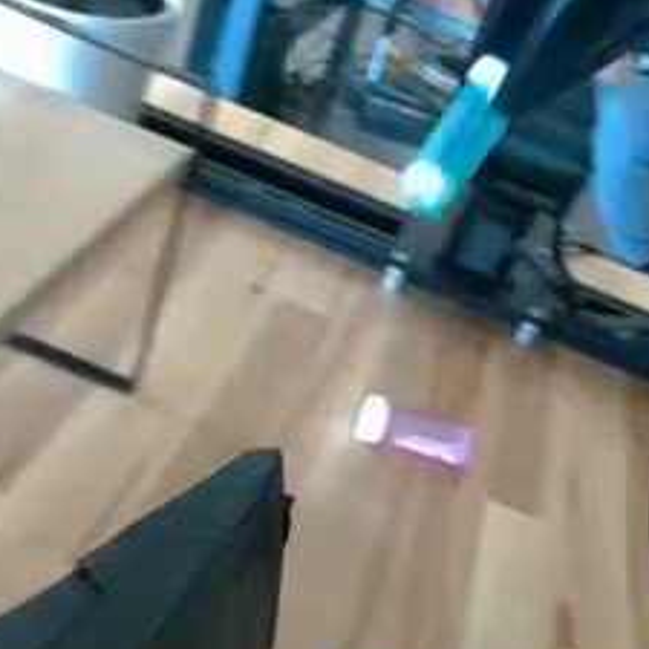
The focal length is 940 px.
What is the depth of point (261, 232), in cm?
69.9
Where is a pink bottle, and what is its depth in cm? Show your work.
Pixel: (431, 439)
Opposite edges: (360, 416), (471, 445)
Span in the image = √((471 - 360)² + (445 - 416)²) = 115 px
True span ≈ 6.9 cm
Distance from the camera = focal length · true span / span in the image = 940 · 6.9 / 115 = 56.4 cm
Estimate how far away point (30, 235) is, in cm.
33.5
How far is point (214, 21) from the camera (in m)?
2.007
